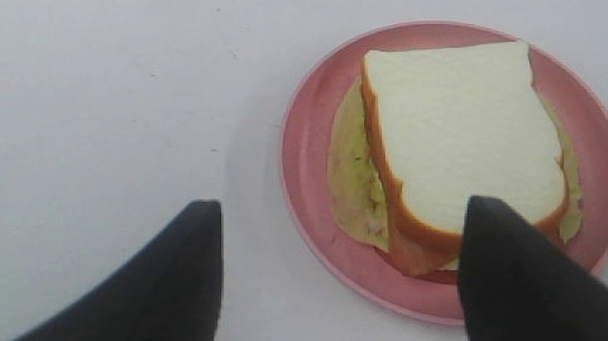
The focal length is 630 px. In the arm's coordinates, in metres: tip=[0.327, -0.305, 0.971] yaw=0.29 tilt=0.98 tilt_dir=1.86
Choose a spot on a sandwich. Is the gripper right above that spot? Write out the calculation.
Sandwich: at (462, 135)
Spot straight below the gripper: below the picture
Offset right in the picture ≈ 0.072 m
Offset up in the picture ≈ 0.137 m
Picture right, in the arm's axes = (cos(yaw), sin(yaw)) = (cos(0.29), sin(0.29)) = (0.958, 0.286)
Picture up, in the arm's axes = (-sin(yaw), cos(yaw)) = (-0.286, 0.958)
Move = offset right × picture right + offset up × picture up = 0.072 × (0.958, 0.286) + 0.137 × (-0.286, 0.958) = (0.030, 0.152) m
Target = tip + move = (0.327, -0.305) + (0.030, 0.152) = (0.357, -0.153) m
Distance to move = √(0.030² + 0.152²) = 0.155 m
Lined up (within 0.02 m)? 0.155 ≥ 0.02, so no
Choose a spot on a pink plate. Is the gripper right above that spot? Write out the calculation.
Pink plate: at (317, 168)
Spot straight below the gripper: below the picture
Offset right in the picture ≈ -0.009 m
Offset up in the picture ≈ 0.140 m
Picture right, in the arm's axes = (cos(yaw), sin(yaw)) = (cos(0.29), sin(0.29)) = (0.958, 0.286)
Picture up, in the arm's axes = (-sin(yaw), cos(yaw)) = (-0.286, 0.958)
Move = offset right × picture right + offset up × picture up = -0.009 × (0.958, 0.286) + 0.140 × (-0.286, 0.958) = (-0.049, 0.132) m
Target = tip + move = (0.327, -0.305) + (-0.049, 0.132) = (0.278, -0.173) m
Distance to move = √((-0.049)² + 0.132²) = 0.141 m
Lined up (within 0.02 m)? 0.141 ≥ 0.02, so no
